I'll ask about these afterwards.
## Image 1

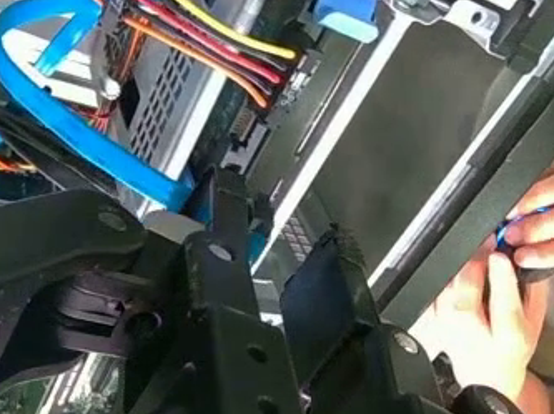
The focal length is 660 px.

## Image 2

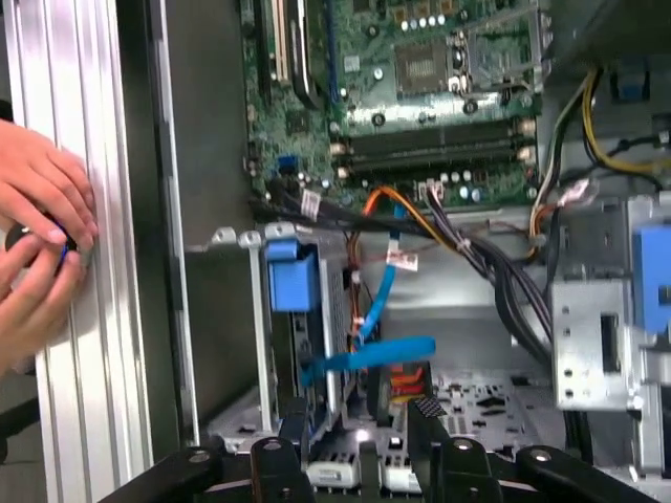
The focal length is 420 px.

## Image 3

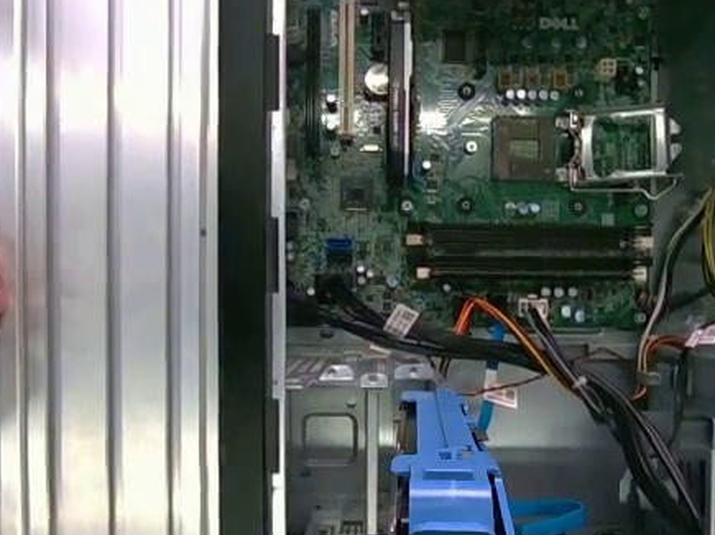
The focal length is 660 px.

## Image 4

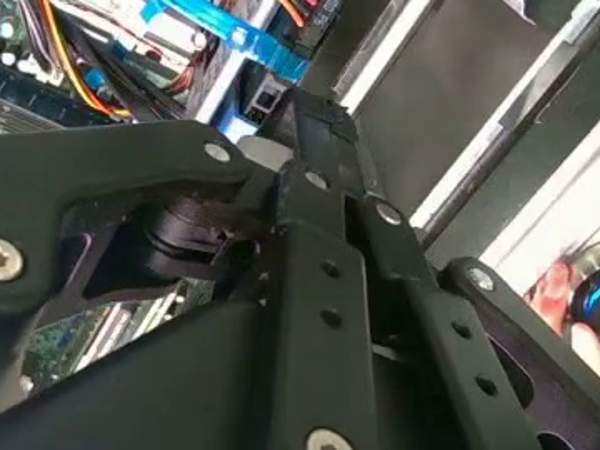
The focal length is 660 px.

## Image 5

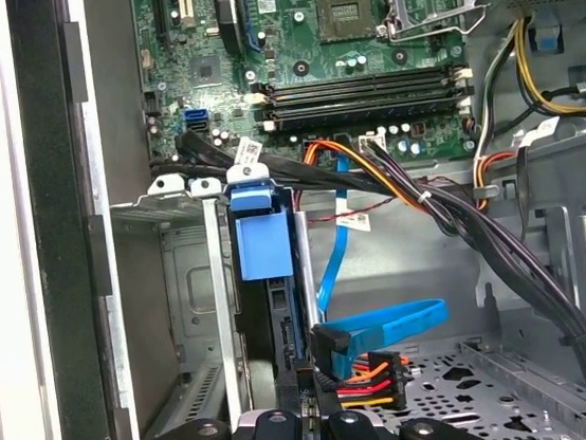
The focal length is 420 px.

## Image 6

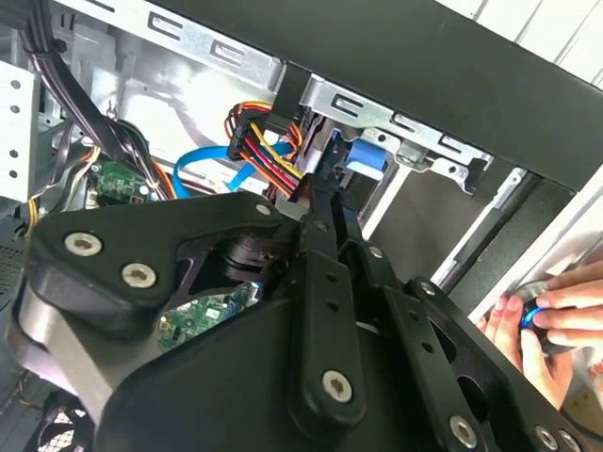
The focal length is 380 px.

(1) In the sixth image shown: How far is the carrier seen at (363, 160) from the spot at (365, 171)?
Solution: 0.5 cm.
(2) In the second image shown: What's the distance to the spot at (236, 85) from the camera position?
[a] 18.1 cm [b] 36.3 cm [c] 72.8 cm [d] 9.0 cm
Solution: [b] 36.3 cm
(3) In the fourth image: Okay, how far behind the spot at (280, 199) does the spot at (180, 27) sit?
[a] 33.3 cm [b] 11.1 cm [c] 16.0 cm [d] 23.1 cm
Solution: [d] 23.1 cm
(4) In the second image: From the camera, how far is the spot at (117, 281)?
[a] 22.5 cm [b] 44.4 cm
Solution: [b] 44.4 cm
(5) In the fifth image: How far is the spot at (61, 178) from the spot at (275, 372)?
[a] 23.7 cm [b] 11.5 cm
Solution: [b] 11.5 cm
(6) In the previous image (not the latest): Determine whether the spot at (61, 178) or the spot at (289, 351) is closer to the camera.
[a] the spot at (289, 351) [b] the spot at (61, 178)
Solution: [b] the spot at (61, 178)
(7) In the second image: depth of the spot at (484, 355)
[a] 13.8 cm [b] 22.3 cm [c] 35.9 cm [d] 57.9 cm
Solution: [c] 35.9 cm
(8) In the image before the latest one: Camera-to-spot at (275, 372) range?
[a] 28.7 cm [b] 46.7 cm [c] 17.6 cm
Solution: [c] 17.6 cm
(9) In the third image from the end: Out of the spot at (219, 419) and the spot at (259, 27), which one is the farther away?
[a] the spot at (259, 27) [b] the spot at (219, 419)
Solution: [a] the spot at (259, 27)
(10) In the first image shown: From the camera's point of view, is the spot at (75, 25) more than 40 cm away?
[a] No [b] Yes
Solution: [a] No
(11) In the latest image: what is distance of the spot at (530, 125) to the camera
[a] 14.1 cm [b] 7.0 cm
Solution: [a] 14.1 cm
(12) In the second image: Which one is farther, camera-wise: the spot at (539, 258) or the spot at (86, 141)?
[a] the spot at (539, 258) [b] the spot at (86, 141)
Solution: [b] the spot at (86, 141)
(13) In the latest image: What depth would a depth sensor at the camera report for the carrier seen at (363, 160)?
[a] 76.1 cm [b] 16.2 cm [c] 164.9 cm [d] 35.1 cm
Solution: [b] 16.2 cm
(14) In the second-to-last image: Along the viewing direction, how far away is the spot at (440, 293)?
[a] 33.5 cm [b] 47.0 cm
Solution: [a] 33.5 cm
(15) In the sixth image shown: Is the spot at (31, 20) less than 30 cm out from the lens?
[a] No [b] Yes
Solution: [b] Yes
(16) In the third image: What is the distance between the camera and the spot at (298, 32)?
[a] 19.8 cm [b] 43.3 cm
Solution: [b] 43.3 cm
